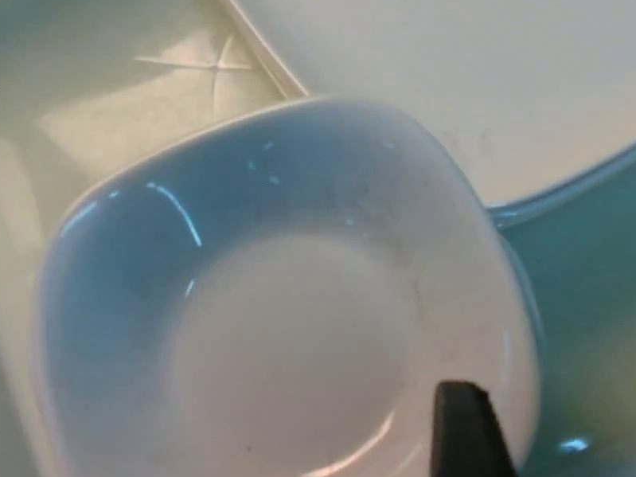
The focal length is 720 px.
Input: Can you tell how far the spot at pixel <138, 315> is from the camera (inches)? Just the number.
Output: 8.6
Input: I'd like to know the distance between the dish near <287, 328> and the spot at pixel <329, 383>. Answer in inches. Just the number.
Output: 0.8
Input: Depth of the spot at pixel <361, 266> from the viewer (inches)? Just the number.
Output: 8.3
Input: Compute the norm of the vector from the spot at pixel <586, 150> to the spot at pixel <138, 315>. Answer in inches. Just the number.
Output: 6.0
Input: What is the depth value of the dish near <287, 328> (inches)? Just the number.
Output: 8.4
